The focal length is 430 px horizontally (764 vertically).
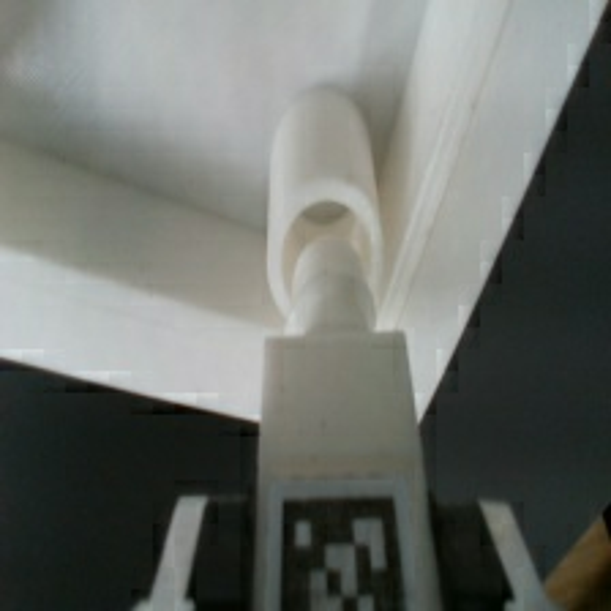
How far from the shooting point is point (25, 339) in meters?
0.128

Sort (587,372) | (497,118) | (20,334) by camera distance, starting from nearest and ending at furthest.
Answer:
(497,118) < (20,334) < (587,372)

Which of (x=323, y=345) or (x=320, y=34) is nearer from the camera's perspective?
(x=323, y=345)

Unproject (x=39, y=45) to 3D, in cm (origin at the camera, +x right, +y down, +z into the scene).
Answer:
(-7.4, -4.0, 11.8)

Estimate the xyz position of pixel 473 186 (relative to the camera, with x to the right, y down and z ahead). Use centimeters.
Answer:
(4.2, -1.7, 11.2)

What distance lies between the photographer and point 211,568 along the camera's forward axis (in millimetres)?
68

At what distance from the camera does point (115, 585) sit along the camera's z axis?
0.796ft

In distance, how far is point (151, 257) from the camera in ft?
0.418

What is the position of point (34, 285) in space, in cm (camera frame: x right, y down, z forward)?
(-7.6, -0.2, 12.0)

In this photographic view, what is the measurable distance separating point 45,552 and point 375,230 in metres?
0.211

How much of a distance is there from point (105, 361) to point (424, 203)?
98 mm

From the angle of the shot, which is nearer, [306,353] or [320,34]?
[306,353]

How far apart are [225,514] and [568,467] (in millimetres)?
202

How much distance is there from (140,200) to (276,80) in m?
0.049

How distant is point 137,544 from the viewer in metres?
0.227

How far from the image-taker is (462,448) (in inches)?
8.07

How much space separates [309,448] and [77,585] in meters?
0.226

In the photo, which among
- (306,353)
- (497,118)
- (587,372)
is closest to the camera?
(306,353)

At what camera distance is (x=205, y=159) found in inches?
5.29

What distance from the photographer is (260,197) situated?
140mm

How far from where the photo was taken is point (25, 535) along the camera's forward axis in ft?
0.724

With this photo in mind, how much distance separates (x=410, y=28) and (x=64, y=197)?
0.341 feet

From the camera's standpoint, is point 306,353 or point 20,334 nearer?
point 306,353
